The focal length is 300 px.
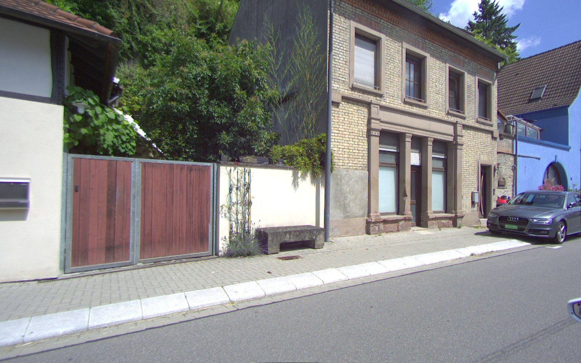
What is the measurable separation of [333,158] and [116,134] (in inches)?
254

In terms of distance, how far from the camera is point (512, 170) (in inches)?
588

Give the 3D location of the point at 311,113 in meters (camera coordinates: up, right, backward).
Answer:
(1.94, 0.55, -8.58)

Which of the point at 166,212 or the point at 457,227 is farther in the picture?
the point at 457,227

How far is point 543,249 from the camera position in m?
7.24

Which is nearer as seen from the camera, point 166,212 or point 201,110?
point 166,212

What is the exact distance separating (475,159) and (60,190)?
1378 centimetres

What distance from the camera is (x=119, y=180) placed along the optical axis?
5385mm

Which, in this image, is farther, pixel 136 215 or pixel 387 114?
pixel 387 114

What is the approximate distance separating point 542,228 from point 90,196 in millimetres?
11005

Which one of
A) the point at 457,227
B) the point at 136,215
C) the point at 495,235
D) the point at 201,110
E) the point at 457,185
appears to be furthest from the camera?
the point at 457,185

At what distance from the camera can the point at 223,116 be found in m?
7.42

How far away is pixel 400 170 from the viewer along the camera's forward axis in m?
10.1

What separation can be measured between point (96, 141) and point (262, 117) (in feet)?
12.2

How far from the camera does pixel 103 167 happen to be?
5.27 m

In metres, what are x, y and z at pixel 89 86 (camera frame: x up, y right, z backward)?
(1.52, -3.32, -4.87)

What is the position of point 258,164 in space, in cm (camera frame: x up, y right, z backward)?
(43, -78, -693)

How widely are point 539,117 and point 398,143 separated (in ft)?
51.9

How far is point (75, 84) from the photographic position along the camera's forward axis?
16.7ft

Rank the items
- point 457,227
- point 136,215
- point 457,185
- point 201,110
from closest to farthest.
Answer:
point 136,215 → point 201,110 → point 457,227 → point 457,185

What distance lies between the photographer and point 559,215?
8734 millimetres

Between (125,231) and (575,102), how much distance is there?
26.0 meters

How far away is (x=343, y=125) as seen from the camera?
857 cm
